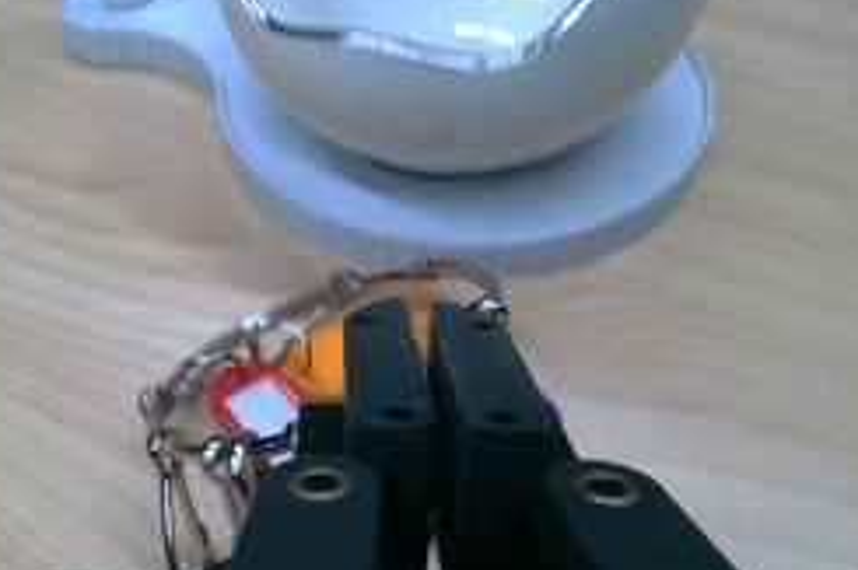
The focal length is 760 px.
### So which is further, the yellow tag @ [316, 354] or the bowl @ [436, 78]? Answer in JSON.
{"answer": "yellow tag"}

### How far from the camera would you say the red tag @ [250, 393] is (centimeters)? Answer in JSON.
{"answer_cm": 19.6}

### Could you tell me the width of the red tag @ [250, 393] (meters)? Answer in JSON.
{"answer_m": 0.023}

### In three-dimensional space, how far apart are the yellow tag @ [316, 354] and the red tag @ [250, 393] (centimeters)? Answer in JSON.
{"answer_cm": 2.2}

